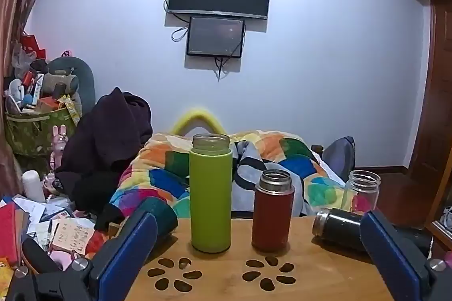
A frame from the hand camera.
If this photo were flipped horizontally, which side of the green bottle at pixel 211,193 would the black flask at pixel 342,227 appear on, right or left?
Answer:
Left
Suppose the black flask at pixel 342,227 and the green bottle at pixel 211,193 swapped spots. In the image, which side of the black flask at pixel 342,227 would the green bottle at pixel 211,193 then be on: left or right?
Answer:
Right
